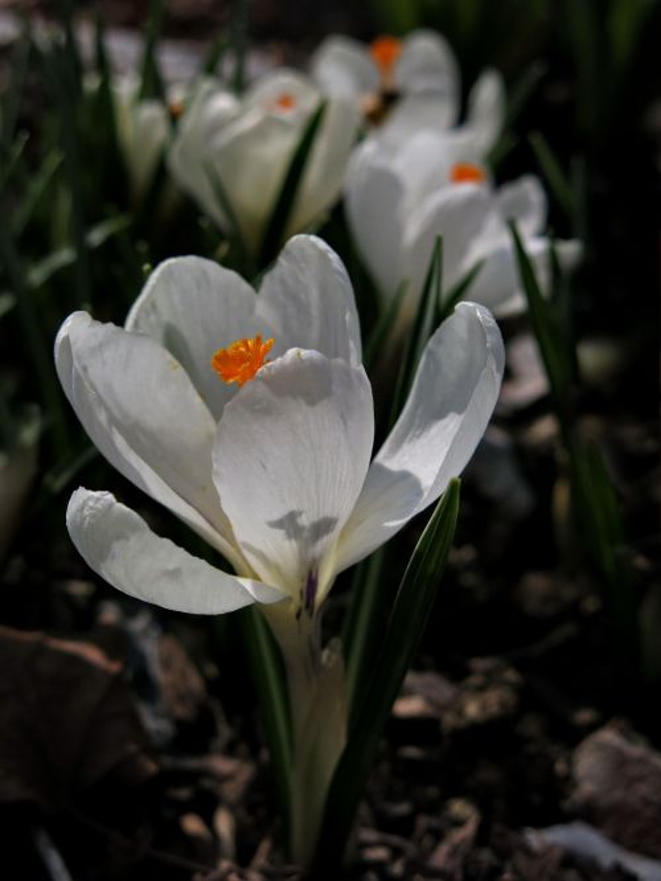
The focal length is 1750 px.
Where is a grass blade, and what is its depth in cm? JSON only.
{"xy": [386, 677], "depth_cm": 26.5}
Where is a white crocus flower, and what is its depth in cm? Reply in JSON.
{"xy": [267, 458], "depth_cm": 23.9}
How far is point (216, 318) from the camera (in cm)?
26.9
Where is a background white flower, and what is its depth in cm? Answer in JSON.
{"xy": [448, 210], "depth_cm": 34.1}
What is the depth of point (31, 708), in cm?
30.8
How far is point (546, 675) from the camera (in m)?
0.357
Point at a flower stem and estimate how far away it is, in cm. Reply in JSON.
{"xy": [310, 720], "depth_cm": 26.9}
